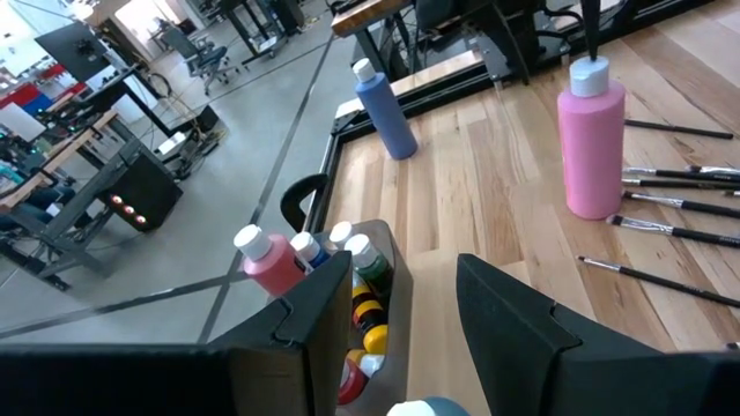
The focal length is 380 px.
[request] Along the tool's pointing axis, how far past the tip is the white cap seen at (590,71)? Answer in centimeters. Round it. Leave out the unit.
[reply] 22
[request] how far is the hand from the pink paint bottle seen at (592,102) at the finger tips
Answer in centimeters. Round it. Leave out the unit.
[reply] 28
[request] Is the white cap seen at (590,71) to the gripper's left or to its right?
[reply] right
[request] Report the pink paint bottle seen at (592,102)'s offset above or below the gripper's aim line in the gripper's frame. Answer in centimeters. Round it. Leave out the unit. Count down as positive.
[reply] -4
